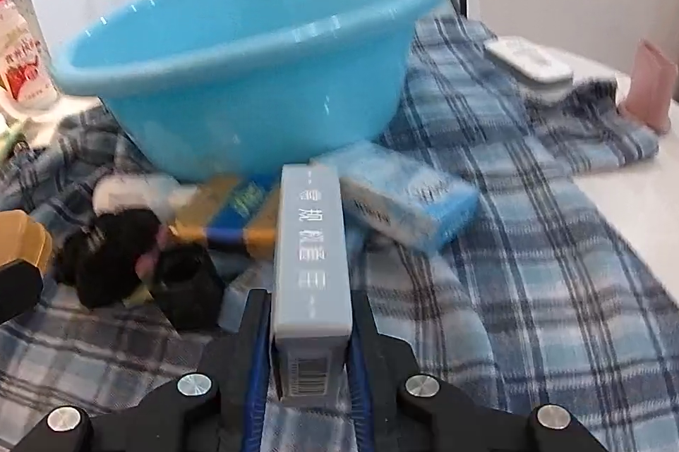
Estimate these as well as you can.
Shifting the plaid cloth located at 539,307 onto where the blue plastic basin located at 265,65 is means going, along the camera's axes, 13.9 centimetres left, 11.7 centimetres up and 0.7 centimetres back.
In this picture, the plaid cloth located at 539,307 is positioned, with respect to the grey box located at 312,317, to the right.
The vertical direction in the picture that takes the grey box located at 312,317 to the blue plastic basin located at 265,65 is up.
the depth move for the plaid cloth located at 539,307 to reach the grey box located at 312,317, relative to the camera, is closer
